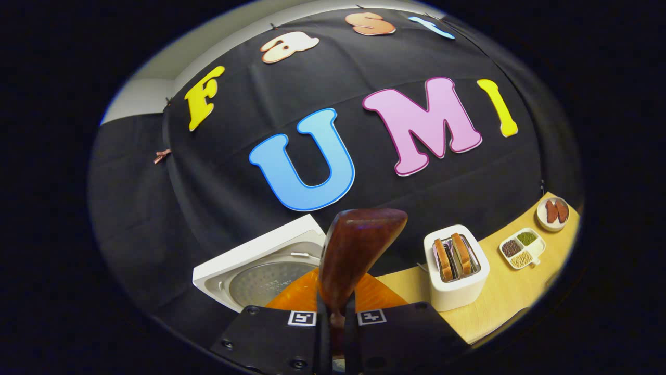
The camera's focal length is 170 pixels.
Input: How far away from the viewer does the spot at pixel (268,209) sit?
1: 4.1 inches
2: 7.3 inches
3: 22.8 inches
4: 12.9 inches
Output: 3
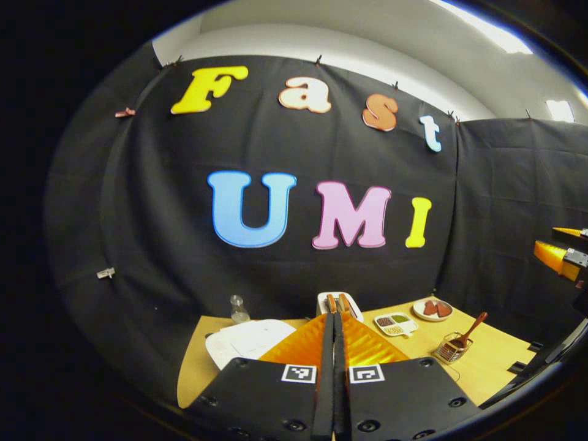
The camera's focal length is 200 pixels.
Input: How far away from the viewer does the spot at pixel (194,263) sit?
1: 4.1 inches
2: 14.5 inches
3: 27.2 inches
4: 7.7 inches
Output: 3
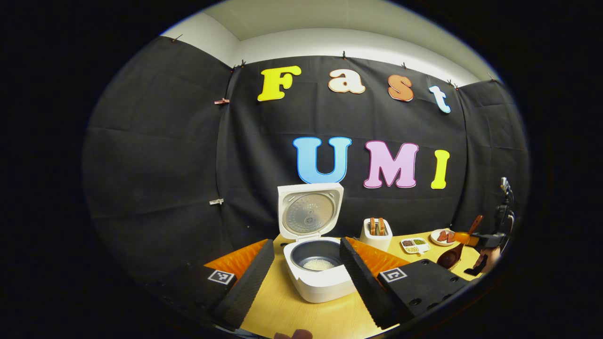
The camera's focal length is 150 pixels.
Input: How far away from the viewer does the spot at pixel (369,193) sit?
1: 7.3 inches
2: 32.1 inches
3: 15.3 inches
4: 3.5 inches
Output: 2
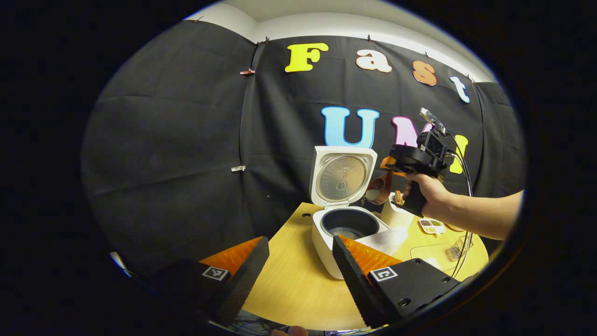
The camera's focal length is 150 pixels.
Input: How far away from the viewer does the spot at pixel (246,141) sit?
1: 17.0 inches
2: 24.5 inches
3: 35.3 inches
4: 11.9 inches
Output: 3
